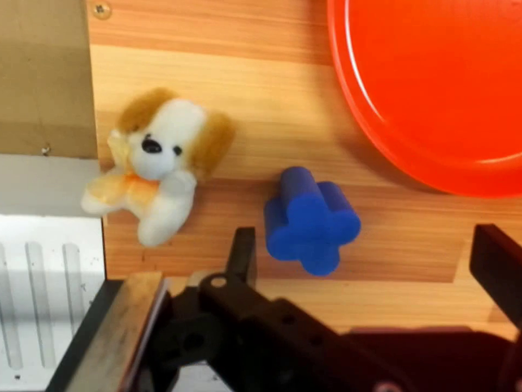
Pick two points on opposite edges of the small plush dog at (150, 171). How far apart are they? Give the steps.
Actual span ≈ 5.7 cm
Edges: (128, 210), (191, 101)
Span in pixels = √((191 - 128)² + (210 - 101)²) = 126 px
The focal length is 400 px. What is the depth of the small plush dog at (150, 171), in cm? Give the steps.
Distance = focal length × actual span / span in pixels = 400 × 5.7 / 126 = 18.1 cm
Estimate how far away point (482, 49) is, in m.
0.19
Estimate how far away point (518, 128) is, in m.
0.20
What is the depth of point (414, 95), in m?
0.19
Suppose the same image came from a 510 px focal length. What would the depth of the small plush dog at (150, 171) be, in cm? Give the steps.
Distance = focal length × actual span / span in pixels = 510 × 5.7 / 126 = 23.1 cm
